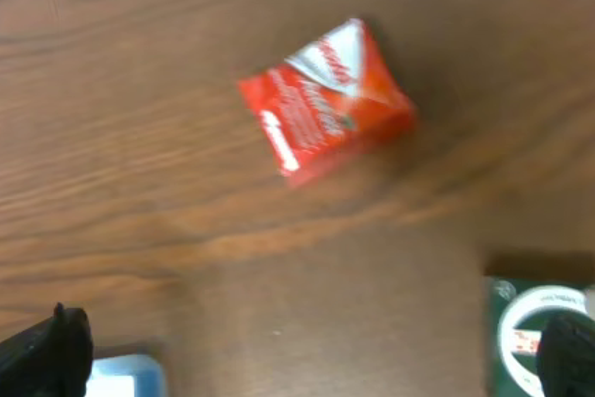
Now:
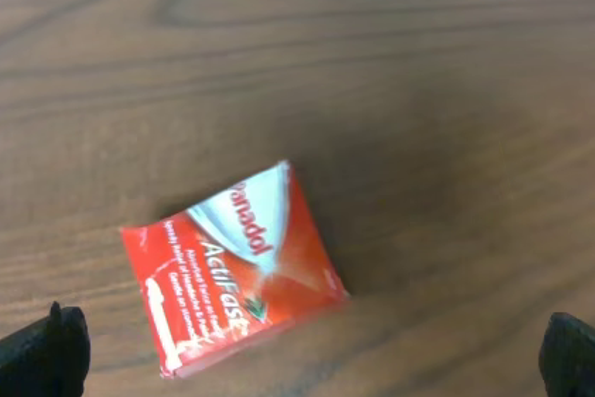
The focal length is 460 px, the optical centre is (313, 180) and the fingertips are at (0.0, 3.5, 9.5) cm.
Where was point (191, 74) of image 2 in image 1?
out of view
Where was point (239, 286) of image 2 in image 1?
[333, 107]
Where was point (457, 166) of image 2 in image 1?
[496, 12]
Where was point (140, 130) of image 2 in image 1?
[235, 18]
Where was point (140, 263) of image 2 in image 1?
[256, 101]
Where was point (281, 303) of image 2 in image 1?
[366, 116]
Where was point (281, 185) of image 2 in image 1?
[356, 33]
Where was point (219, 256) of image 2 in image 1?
[315, 89]
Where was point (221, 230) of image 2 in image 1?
[314, 71]
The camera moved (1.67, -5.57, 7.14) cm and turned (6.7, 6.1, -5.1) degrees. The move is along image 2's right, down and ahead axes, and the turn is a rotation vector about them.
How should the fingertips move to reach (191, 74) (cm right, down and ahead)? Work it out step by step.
Same point in image 1: out of view, so can't triangulate
Depth ≈ 28.0 cm
Right of the camera = (x − centre x) × depth / focal length = (191 − 313) × 28.0 / 460 = -7.4 cm
Down from the camera = (y − centre y) × depth / focal length = (74 − 180) × 28.0 / 460 = -6.5 cm
Offset = (right, down, depth) − fingertips = (-7.4, -6.5, 28.0) − (0.0, 3.5, 9.5) = (-7.4, -10.0, 18.5) cm
Between the fingers? no
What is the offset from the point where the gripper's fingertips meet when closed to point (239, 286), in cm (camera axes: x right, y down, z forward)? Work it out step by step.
Same point in image 1: (333, 107)
Lens distortion: small
With the camera's turn undone = (333, 107) rotated by (-6.7, -6.1, 5.1) degrees = (288, 161)
Shift in y = 161 − 286 = -125 px
Pixels from centre = 161 − 180 = -19 px
Depth = (focal length × move down − pixels from centre × move ahead) / shift = (460 × (-5.57) − (-19) × 7.14) / (-125) = (-2562.2 − (-135.66)) / (-125) = -2426.54 / (-125) = 19.4 cm
Right of the camera = (x − centre x) × depth / focal length = (239 − 313) × 19.4 / 460 = -3.1 cm
Down from the camera = (y − centre y) × depth / focal length = (286 − 180) × 19.4 / 460 = 4.5 cm
Offset = (right, down, depth) − fingertips = (-3.1, 4.5, 19.4) − (0.0, 3.5, 9.5) = (-3.1, 1.0, 9.9) cm
Between the fingers? no
